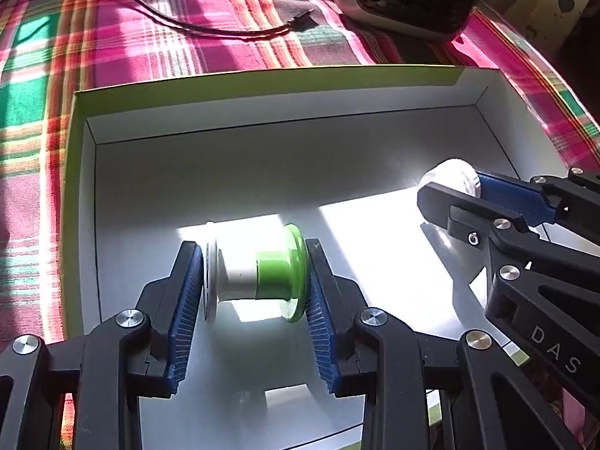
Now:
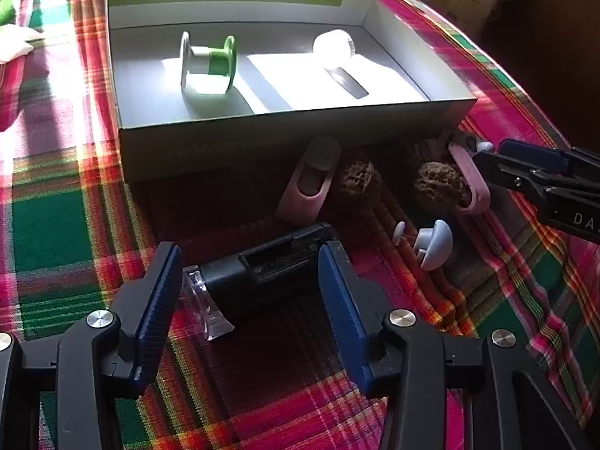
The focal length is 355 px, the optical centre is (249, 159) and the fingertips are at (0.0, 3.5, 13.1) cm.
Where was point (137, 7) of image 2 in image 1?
[141, 113]
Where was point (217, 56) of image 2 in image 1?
[271, 273]
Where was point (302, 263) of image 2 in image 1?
out of view
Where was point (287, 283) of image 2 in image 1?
out of view
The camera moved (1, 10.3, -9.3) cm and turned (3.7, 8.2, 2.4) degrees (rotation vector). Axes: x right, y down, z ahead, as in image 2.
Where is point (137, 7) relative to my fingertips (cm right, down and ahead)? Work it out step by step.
In image 1: (141, 113)
Lens distortion: too large to triangulate
Estimated depth ≈ 23.3 cm
Right of the camera ≈ -8.2 cm
Down from the camera ≈ -11.2 cm
From the fingertips = (right, down, depth) - fingertips = (-8.2, -11.2, 23.3) - (0.0, 3.5, 13.1) = (-8.2, -14.7, 10.2) cm
Between the fingers? no
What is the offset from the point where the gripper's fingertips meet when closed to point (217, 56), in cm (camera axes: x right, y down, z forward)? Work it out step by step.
In image 1: (271, 273)
Lens distortion: small
Without the rotation = (271, 273) rotated by (-3.7, -8.2, -2.4) degrees = (225, 299)
Parallax in y = 299 - 56 = 243 px
Pixels from centre = 299 - 159 = 140 px
Depth = (focal length × move down - pixels from centre × move ahead) / parallax = (355 × 10.3 - 140 × (-9.3)) / 243 = (3656.5 - (-1302)) / 243 = 4958.5 / 243 = 20.4 cm
Right of the camera ≈ -1.9 cm
Down from the camera ≈ -6.2 cm
From the fingertips = (right, down, depth) - fingertips = (-1.9, -6.2, 20.4) - (0.0, 3.5, 13.1) = (-1.9, -9.7, 7.3) cm
Between the fingers? no
